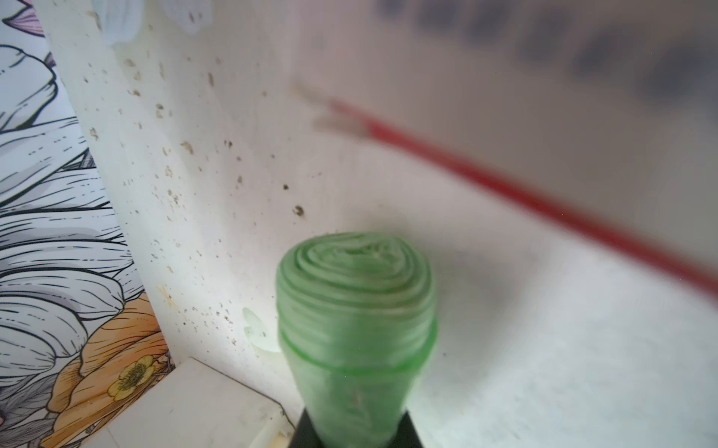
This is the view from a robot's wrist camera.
Input: Does the point at (139, 207) lie beyond 8 centimetres of the camera? Write 1 for yes and 0 for no.
Output: 1
Input: Does the point at (325, 24) lie beyond 10 centimetres of the camera? Write 1 for yes and 0 for no.
Output: 0
Input: Does the point at (496, 367) lie beyond 20 centimetres of the camera? Write 1 for yes and 0 for no.
Output: 0
Input: Does the point at (468, 423) lie beyond 14 centimetres of the camera? Write 1 for yes and 0 for no.
Output: 0
Input: Does the point at (221, 357) lie beyond 10 centimetres of the camera? Write 1 for yes and 0 for no.
Output: 1
Input: Does the point at (525, 421) lie beyond 5 centimetres of the camera? Write 1 for yes and 0 for no.
Output: 1
Input: Give me the range from the camera to the point at (397, 427). Give it in centimeters. Write numbers in words.
Output: Seven centimetres
